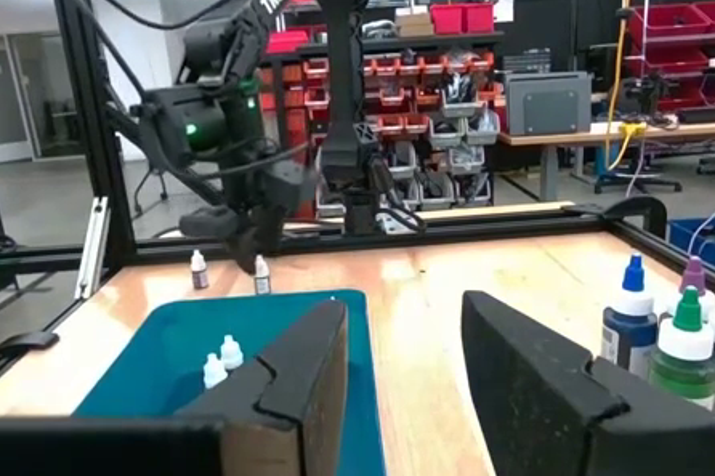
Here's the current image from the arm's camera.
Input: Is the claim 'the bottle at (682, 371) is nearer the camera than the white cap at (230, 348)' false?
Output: no
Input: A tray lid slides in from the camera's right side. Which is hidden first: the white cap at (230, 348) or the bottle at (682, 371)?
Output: the bottle
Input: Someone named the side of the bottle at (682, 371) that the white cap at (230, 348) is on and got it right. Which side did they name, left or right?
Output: left
